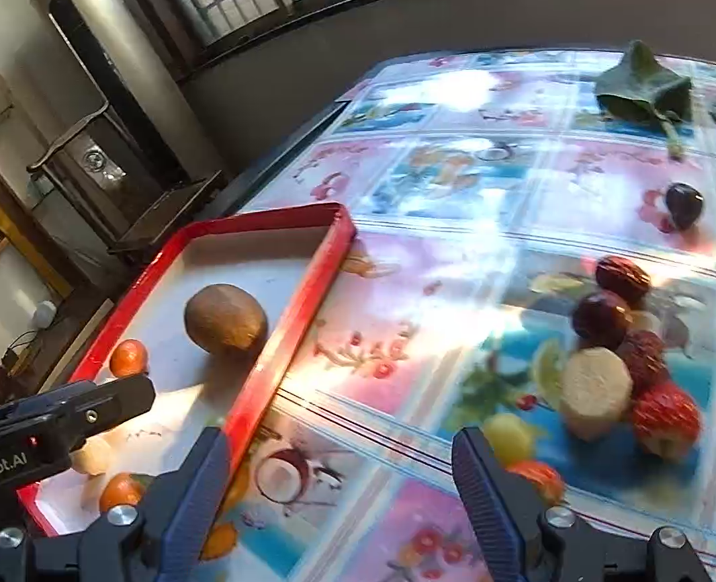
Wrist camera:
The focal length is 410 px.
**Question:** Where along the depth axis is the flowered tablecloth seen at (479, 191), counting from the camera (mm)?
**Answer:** 289 mm.

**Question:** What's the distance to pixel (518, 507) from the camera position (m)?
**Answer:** 0.075 m.

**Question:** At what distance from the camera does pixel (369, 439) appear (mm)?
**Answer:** 185 mm.

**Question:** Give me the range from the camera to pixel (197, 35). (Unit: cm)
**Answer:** 166.9 cm.

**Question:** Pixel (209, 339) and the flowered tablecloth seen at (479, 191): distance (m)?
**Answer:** 0.212 m.

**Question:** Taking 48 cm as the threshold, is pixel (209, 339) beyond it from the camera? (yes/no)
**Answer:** No.

